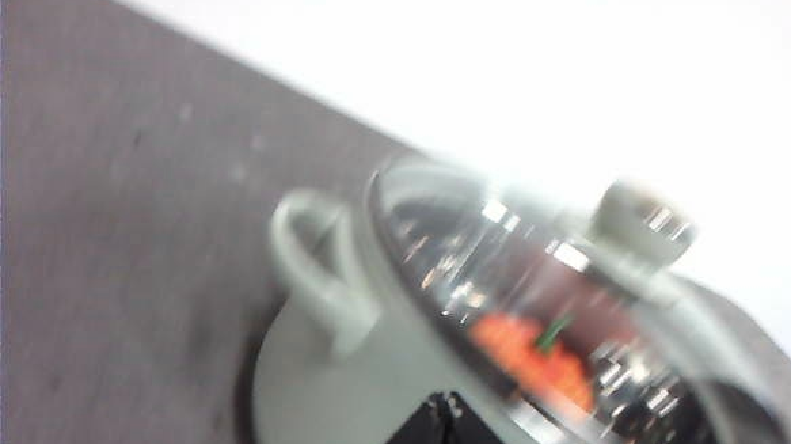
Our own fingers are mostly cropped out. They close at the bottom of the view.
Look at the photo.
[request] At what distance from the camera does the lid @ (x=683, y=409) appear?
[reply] The lid sits about 35.6cm away.
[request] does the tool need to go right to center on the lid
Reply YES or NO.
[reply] YES
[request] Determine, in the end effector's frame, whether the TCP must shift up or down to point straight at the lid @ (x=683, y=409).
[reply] It's down in the gripper's frame.
